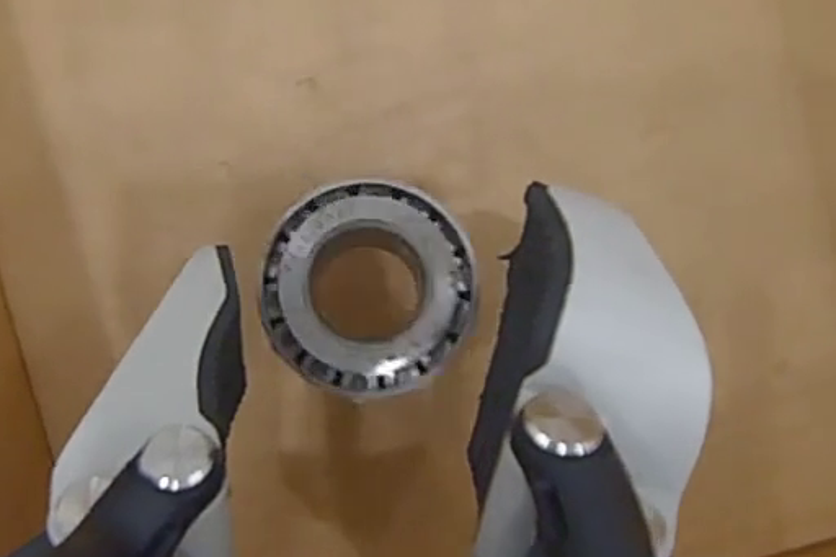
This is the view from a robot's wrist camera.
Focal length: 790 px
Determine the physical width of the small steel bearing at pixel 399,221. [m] That'd be about 0.036 m.
